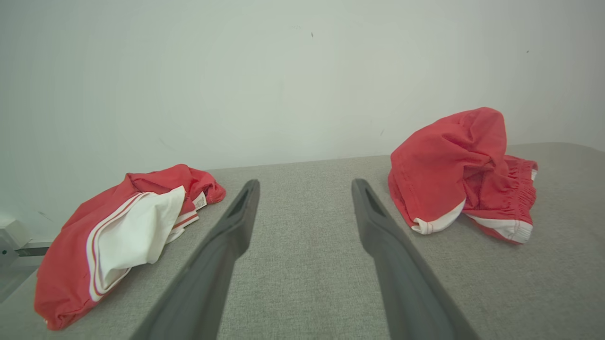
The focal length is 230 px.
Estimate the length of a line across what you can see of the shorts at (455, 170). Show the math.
Actual span: about 19.4 cm
Opposite edges: (391, 164), (534, 179)
Apparent span = sqrt((534 - 391)^2 + (179 - 164)^2) = 144 px
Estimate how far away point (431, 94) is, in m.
0.60
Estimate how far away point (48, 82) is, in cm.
51.9
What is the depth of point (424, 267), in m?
0.07
